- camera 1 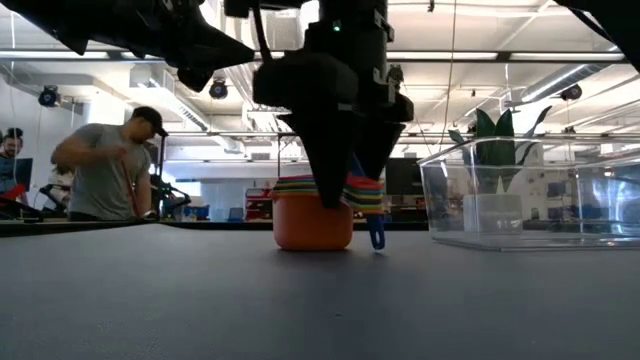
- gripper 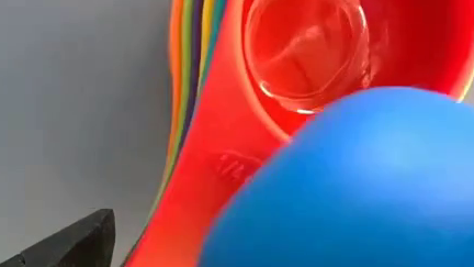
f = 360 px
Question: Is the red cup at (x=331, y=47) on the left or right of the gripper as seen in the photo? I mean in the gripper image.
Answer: Hmm, right.

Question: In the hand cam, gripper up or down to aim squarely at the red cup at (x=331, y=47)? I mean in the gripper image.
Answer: Go up to aim at the red cup at (x=331, y=47).

